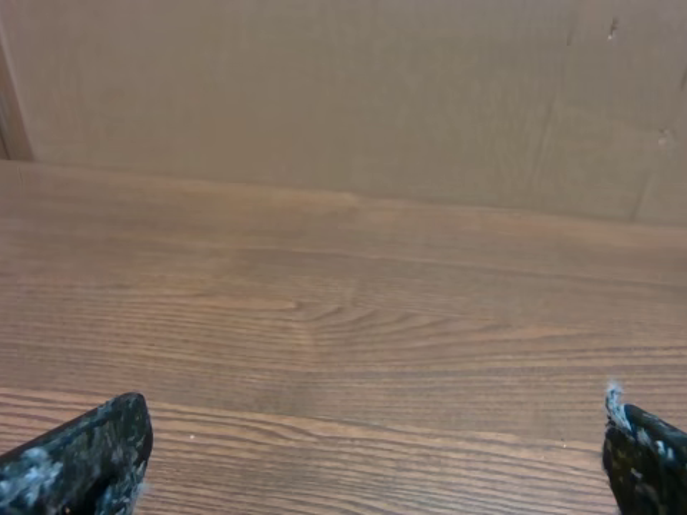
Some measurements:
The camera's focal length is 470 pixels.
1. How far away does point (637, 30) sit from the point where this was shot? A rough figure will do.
49 cm
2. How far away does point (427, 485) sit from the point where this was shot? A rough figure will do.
26 cm
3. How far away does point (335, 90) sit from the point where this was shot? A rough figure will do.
57 cm
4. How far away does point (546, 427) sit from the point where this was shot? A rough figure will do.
29 cm
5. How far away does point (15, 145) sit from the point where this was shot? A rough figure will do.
66 cm
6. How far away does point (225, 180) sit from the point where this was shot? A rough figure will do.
64 cm
